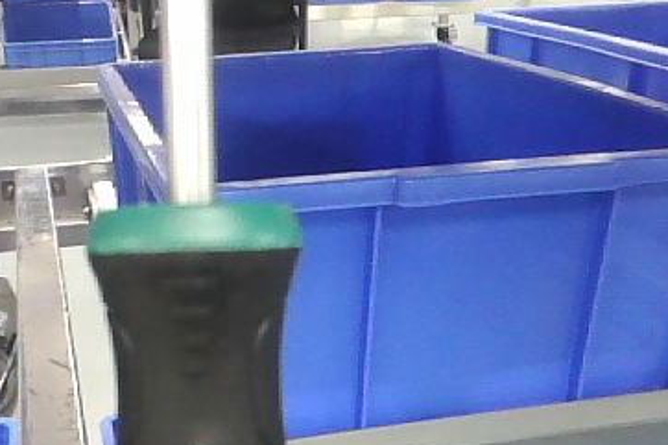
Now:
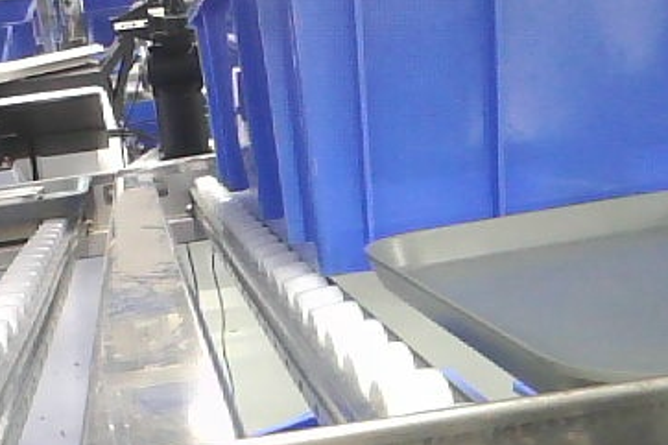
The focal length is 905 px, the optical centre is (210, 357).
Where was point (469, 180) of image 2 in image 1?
[339, 393]
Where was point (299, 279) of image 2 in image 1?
out of view
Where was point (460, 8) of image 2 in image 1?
[344, 266]
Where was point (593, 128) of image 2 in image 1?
[444, 358]
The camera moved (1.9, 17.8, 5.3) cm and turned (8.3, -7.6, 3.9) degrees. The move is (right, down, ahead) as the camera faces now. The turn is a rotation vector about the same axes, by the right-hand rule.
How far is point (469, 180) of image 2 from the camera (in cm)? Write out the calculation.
Same point in image 1: (339, 393)
Lens distortion: small
Corrected for the turn = (339, 393) rotated by (-8.3, 7.6, -3.9) degrees = (475, 516)
Parallax in y = 516 − 180 = 336 px
Pixels from centre = 516 − 357 = 159 px
Depth = (focal length × move down − pixels from centre × move ahead) ÷ parallax = (905 × 17.8 − 159 × 5.3) ÷ 336 = (16109 − 842.7) ÷ 336 = 15266.3 ÷ 336 = 45.4 cm
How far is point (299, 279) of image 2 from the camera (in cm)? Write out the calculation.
Same point in image 1: out of view, so can't triangulate
Estimated depth ≈ 47.0 cm
